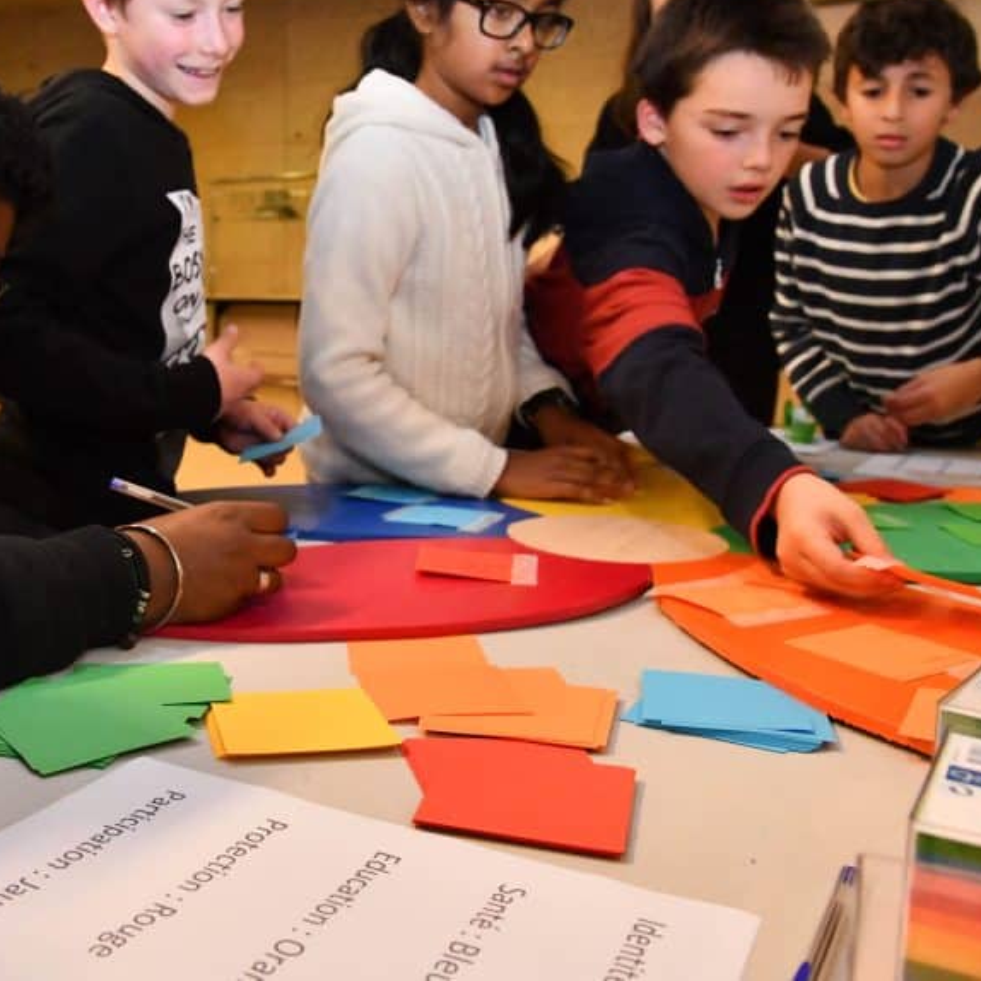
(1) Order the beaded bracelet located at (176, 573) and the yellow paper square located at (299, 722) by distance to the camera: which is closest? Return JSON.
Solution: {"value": "yellow paper square"}
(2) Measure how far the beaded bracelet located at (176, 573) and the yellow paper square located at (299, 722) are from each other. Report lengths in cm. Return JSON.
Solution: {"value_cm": 16.9}
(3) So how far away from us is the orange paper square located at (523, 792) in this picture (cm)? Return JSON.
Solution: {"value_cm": 64.6}
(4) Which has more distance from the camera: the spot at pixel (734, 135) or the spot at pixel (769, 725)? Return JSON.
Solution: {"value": "spot at pixel (734, 135)"}
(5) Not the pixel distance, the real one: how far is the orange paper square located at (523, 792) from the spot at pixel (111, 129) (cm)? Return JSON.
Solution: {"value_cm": 74.2}
